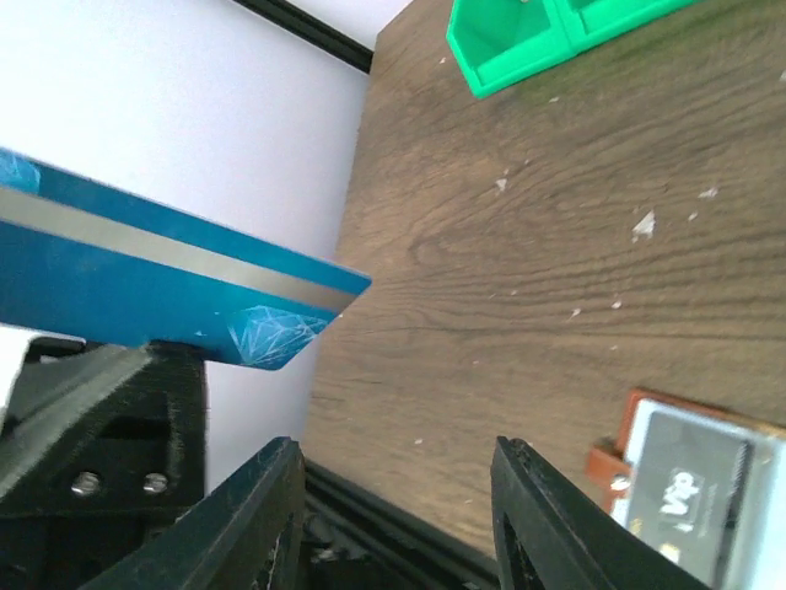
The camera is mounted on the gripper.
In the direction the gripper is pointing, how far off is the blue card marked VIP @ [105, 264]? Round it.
2 centimeters
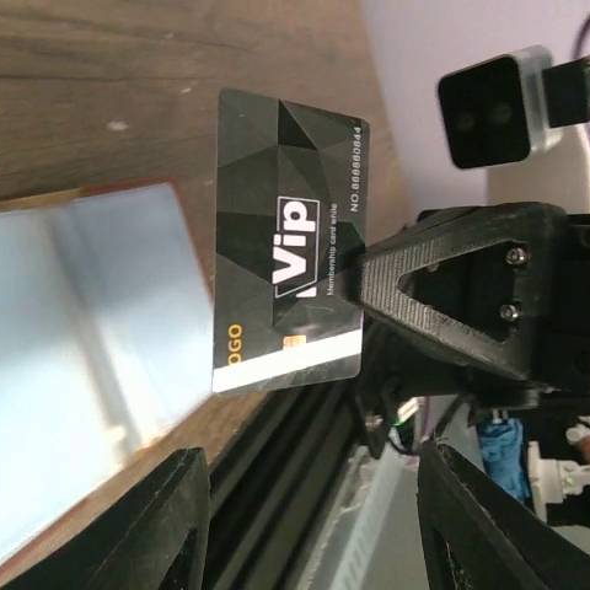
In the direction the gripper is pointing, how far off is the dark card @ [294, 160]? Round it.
7 centimeters
